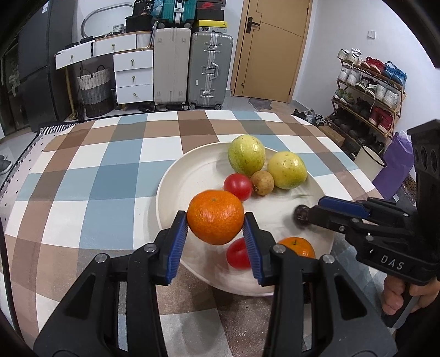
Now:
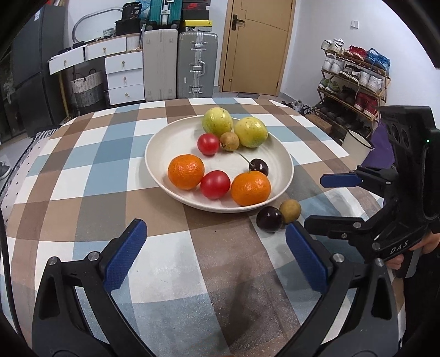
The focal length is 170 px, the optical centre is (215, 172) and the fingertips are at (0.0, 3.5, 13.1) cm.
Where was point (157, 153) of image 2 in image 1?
[171, 194]
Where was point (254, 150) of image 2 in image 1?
[287, 191]
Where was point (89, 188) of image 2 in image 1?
[86, 237]
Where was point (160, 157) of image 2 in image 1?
[175, 200]
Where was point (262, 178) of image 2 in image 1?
[307, 248]
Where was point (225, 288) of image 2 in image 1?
out of view
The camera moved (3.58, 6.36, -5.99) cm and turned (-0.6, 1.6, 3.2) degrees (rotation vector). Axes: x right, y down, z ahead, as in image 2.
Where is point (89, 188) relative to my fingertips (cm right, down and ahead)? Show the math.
Match in image 1: (86, 237)
Lens distortion: too large to triangulate
Estimated depth ~ 21.2 cm
Right of the camera ~ -19.7 cm
Down from the camera ~ 2.6 cm
Offset = (right, down, depth) - fingertips = (-19.7, 2.6, 21.2) - (0.0, 3.5, 13.1) = (-19.7, -0.9, 8.1) cm
Between the fingers? no
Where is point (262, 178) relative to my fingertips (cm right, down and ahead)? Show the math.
Match in image 1: (307, 248)
Lens distortion: too large to triangulate
Estimated depth ~ 19.9 cm
Right of the camera ~ 5.7 cm
Down from the camera ~ 0.8 cm
Offset = (right, down, depth) - fingertips = (5.7, 0.8, 19.9) - (0.0, 3.5, 13.1) = (5.7, -2.7, 6.8) cm
Between the fingers? no
